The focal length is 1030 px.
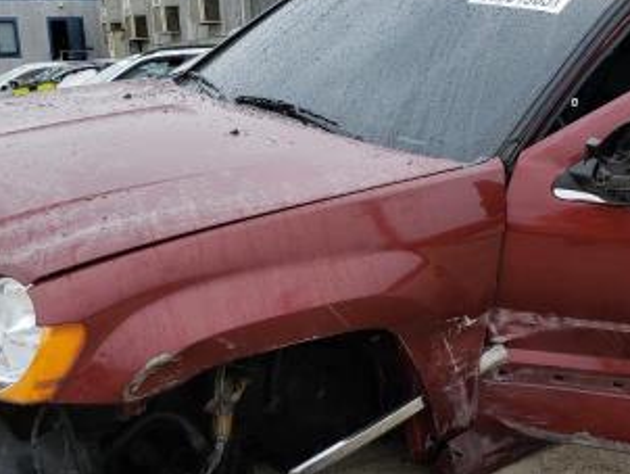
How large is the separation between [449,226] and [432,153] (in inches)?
10.9

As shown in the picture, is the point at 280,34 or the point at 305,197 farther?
the point at 280,34

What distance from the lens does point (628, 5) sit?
3056 millimetres

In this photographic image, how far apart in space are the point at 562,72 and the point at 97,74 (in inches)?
530

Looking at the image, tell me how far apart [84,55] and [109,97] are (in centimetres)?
4050

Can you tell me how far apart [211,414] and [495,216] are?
93cm

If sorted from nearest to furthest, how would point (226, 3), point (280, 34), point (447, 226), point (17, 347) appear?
point (17, 347), point (447, 226), point (280, 34), point (226, 3)

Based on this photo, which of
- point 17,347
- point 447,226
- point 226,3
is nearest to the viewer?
point 17,347

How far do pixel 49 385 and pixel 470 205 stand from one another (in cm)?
118

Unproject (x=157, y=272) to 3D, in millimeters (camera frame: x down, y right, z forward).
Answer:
(81, -347, 2324)

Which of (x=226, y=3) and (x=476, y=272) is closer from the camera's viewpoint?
(x=476, y=272)

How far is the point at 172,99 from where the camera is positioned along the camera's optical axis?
3683 millimetres

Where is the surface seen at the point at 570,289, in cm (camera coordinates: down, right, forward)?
(15, 73, 289)

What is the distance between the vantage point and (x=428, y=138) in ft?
9.77

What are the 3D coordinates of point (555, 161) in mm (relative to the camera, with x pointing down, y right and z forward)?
(-210, 670, 2833)

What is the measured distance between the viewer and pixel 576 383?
9.81 ft

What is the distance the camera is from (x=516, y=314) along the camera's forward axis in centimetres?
293

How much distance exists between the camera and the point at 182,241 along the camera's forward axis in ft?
7.79

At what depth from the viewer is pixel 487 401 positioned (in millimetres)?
3005

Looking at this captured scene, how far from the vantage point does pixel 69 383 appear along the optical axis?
7.37ft

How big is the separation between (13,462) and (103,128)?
109 centimetres

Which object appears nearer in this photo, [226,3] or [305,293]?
[305,293]

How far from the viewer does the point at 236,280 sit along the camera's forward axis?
7.96 ft
